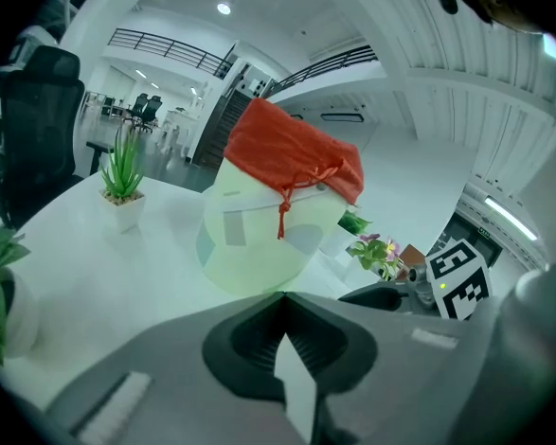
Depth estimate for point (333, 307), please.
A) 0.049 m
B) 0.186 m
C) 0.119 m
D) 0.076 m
D
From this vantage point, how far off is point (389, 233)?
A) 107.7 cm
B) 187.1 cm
B
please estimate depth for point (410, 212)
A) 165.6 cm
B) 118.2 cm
A
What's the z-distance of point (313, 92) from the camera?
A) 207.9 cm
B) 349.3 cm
A
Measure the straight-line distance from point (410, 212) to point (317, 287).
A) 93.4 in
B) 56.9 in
A
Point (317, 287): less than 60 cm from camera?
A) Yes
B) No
A
